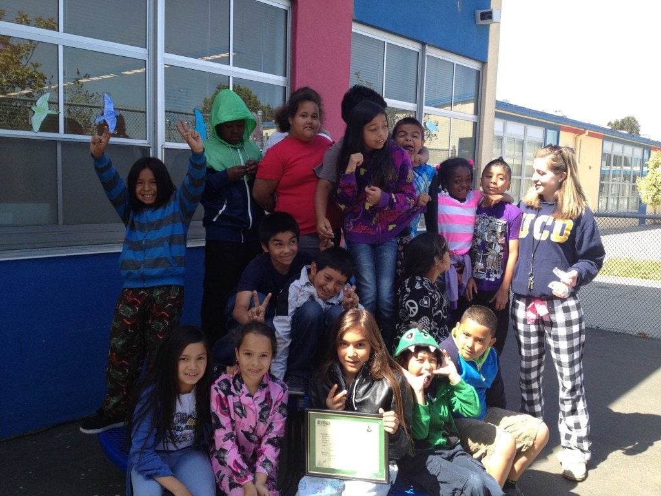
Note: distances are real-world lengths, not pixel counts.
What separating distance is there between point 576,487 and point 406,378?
4.43 ft

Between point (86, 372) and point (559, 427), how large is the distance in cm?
295

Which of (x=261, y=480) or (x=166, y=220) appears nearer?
(x=261, y=480)

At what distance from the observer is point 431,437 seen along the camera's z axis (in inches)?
109

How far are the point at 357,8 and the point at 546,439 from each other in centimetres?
414

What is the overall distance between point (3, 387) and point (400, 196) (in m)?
2.52

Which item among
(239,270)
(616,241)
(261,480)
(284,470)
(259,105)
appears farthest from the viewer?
(616,241)

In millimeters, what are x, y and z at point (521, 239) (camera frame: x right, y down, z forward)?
(1151, -53, 3529)

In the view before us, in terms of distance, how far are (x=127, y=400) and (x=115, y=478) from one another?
0.42 m

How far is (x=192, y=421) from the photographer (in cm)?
264

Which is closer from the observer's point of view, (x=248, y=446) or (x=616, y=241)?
(x=248, y=446)

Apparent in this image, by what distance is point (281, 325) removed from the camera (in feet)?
9.71

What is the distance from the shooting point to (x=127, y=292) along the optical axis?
3.23 metres

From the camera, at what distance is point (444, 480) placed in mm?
2562

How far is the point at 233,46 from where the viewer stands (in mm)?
4496

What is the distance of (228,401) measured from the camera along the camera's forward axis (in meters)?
2.58

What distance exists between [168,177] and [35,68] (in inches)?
43.0

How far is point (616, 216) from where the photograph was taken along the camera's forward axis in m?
6.83

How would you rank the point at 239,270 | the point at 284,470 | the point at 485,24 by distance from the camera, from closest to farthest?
the point at 284,470 → the point at 239,270 → the point at 485,24

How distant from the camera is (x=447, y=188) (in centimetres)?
377

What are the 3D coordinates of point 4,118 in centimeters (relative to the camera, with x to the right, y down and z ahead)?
(-188, -75, 338)

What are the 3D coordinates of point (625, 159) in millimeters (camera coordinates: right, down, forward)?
(15758, -4712, 31266)

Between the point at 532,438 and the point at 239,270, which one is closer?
the point at 532,438
